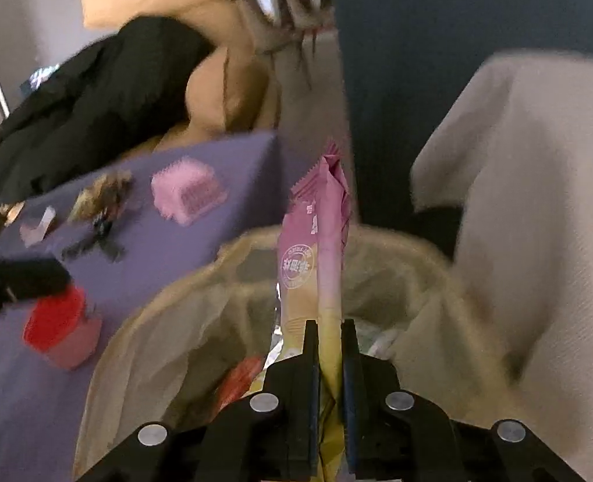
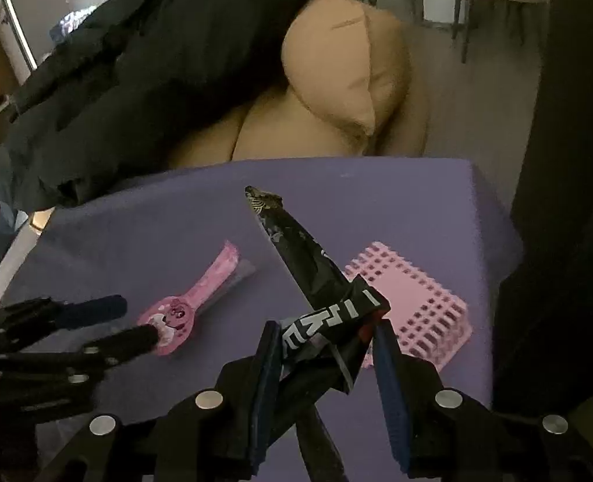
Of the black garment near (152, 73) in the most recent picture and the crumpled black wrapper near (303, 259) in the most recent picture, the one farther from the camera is the black garment.
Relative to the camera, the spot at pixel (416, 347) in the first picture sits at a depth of 22.2 centimeters.
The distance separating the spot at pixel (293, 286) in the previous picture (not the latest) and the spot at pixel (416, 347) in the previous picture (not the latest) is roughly 11.8 centimeters.
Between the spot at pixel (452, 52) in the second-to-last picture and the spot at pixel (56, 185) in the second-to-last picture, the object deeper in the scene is the spot at pixel (56, 185) in the second-to-last picture.
